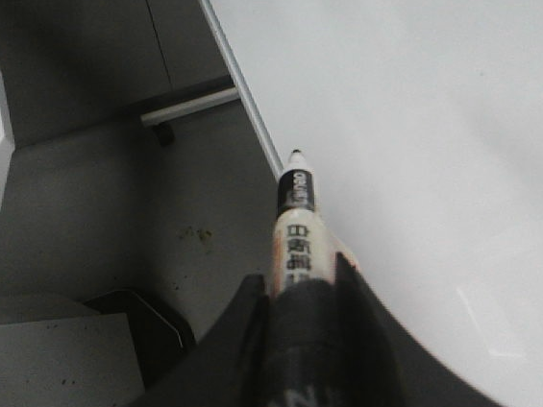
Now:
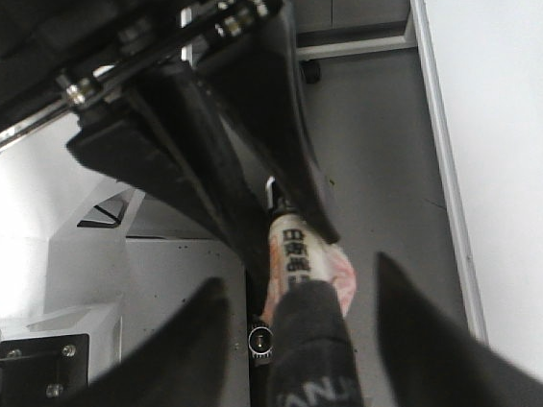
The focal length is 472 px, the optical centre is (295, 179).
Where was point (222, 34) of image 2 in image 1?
moved
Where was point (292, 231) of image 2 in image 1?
moved
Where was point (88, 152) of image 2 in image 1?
moved
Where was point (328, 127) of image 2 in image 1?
[193, 182]
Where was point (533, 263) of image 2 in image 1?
[356, 217]
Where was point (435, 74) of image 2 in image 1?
[248, 90]
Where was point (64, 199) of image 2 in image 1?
out of view
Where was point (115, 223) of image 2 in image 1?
out of view
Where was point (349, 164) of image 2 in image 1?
[221, 212]
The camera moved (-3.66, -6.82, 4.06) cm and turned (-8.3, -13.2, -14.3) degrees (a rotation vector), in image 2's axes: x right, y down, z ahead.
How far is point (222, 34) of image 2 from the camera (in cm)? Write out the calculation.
Same point in image 1: it moved, so can't triangulate
Estimated depth ~ 10.6 cm
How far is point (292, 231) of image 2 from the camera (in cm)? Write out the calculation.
Same point in image 1: it moved, so can't triangulate
Estimated depth ~ 14.0 cm
